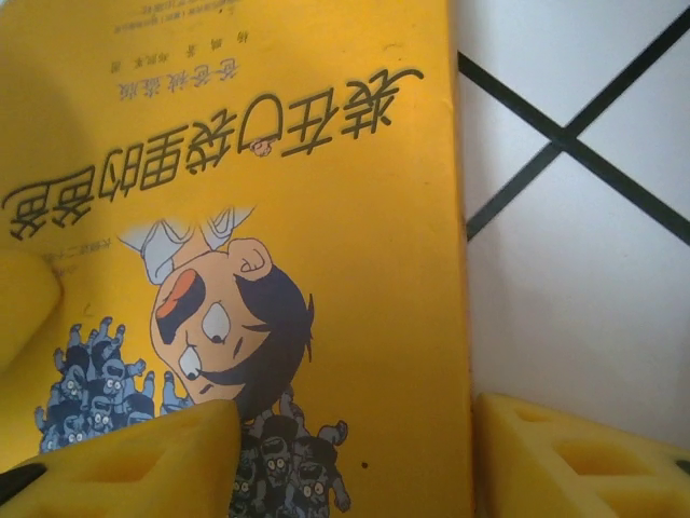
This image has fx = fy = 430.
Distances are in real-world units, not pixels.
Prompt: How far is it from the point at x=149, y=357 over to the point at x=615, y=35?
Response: 14 cm

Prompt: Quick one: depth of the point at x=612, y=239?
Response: 9 cm

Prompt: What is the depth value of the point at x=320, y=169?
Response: 10 cm

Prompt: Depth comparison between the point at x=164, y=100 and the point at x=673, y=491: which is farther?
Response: the point at x=164, y=100

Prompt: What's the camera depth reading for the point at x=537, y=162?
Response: 10 cm

